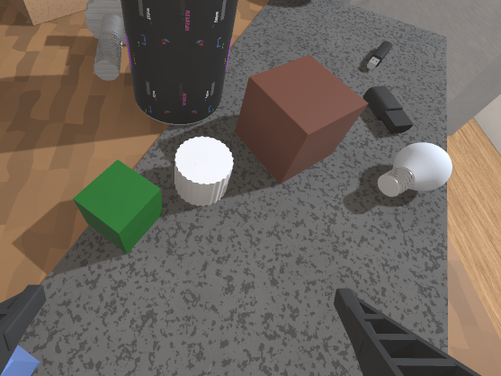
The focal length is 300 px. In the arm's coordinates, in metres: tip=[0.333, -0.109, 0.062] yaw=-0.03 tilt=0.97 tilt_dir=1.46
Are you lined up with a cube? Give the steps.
Cube: pixel (120, 205)
Where the gripper would land, going straight down: (184, 319)
Gap right in the image ≈ -0.040 m
Gap up in the image ≈ 0.050 m
Image right, in the arm's axes = (cos(yaw), sin(yaw)) = (cos(-0.03), sin(-0.03)) = (1.000, -0.030)
Image up, in the arm's axes = (-sin(yaw), cos(yaw)) = (0.030, 1.000)
Move = gap right · image right + gap up · image up = -0.040 · (1.000, -0.030) + 0.050 · (0.030, 1.000) = (-0.038, 0.051) m
Goal = tip + move = (0.333, -0.109) + (-0.038, 0.051) = (0.295, -0.058) m
Distance to move = √((-0.038)² + 0.051²) = 0.064 m
Lined up (within 0.02 m)? 0.064 ≥ 0.02, so no
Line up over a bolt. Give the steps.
Bolt: pixel (111, 31)
Where the gripper would land, going straight down: (184, 319)
Gap right in the image ≈ -0.078 m
Gap up in the image ≈ 0.211 m
Image right, in the arm's axes = (cos(yaw), sin(yaw)) = (cos(-0.03), sin(-0.03)) = (1.000, -0.030)
Image up, in the arm's axes = (-sin(yaw), cos(yaw)) = (0.030, 1.000)
Move = gap right · image right + gap up · image up = -0.078 · (1.000, -0.030) + 0.211 · (0.030, 1.000) = (-0.072, 0.213) m
Goal = tip + move = (0.333, -0.109) + (-0.072, 0.213) = (0.261, 0.104) m
Distance to move = √((-0.072)² + 0.213²) = 0.225 m
Lined up before moving (within 0.02 m)? 0.225 ≥ 0.02, so no
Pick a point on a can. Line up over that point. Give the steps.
Can: pixel (178, 26)
Where the gripper would land, going straight down: (184, 319)
Gap right in the image ≈ -0.016 m
Gap up in the image ≈ 0.137 m
Image right, in the arm's axes = (cos(yaw), sin(yaw)) = (cos(-0.03), sin(-0.03)) = (1.000, -0.030)
Image up, in the arm's axes = (-sin(yaw), cos(yaw)) = (0.030, 1.000)
Move = gap right · image right + gap up · image up = -0.016 · (1.000, -0.030) + 0.137 · (0.030, 1.000) = (-0.012, 0.137) m
Goal = tip + move = (0.333, -0.109) + (-0.012, 0.137) = (0.321, 0.028) m
Distance to move = √((-0.012)² + 0.137²) = 0.138 m
Lined up before moving (within 0.02 m)? 0.138 ≥ 0.02, so no
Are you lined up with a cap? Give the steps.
Cap: pixel (202, 170)
Where the gripper would land, going straight down: (184, 319)
Gap right in the image ≈ 0.005 m
Gap up in the image ≈ 0.079 m
Image right, in the arm's axes = (cos(yaw), sin(yaw)) = (cos(-0.03), sin(-0.03)) = (1.000, -0.030)
Image up, in the arm's axes = (-sin(yaw), cos(yaw)) = (0.030, 1.000)
Move = gap right · image right + gap up · image up = 0.005 · (1.000, -0.030) + 0.079 · (0.030, 1.000) = (0.007, 0.079) m
Goal = tip + move = (0.333, -0.109) + (0.007, 0.079) = (0.340, -0.030) m
Distance to move = √(0.007² + 0.079²) = 0.079 m
Lined up (within 0.02 m)? 0.079 ≥ 0.02, so no
